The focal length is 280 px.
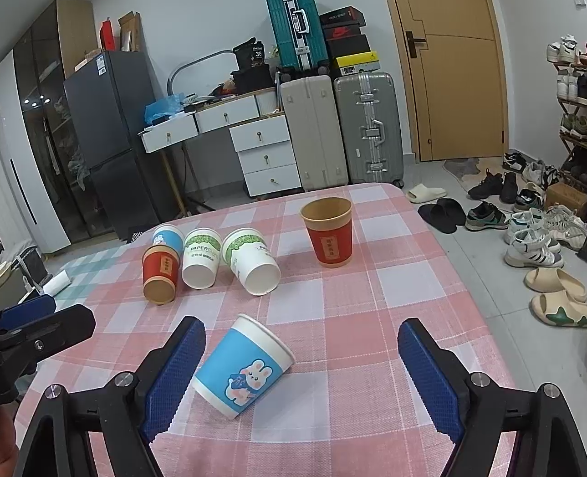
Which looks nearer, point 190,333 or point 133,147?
point 190,333

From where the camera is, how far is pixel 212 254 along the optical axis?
17.03 inches

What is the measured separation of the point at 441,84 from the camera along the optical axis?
1894 mm

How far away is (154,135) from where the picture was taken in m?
1.665

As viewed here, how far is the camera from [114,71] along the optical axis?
1.448 meters

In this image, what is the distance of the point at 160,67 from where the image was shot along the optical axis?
184.9 centimetres

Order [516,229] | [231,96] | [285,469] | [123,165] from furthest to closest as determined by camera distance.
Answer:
[123,165] → [231,96] → [516,229] → [285,469]

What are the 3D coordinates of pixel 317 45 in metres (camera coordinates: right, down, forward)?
(0.139, -1.196, 1.418)

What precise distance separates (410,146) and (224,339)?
240.4cm

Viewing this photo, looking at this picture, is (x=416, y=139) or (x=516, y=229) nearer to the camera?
(x=516, y=229)

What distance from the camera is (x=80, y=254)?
2.130m

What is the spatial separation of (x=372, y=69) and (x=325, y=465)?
1.941 meters

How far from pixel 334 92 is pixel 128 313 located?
5.277 ft

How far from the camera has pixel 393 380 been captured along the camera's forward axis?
223 millimetres

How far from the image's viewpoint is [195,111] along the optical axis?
1.599 meters

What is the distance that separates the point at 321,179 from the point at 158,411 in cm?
180.2

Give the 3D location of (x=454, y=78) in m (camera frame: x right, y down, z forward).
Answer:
(1.403, -1.423, 1.850)

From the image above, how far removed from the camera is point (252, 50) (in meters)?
1.439

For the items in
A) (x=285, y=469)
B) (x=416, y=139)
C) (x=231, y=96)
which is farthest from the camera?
(x=416, y=139)

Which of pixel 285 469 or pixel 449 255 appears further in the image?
pixel 449 255

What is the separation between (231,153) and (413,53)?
177.4 cm

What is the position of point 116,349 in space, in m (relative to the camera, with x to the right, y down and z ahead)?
(-0.273, 0.166, 0.339)

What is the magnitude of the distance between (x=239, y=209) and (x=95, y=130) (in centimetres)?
183.4
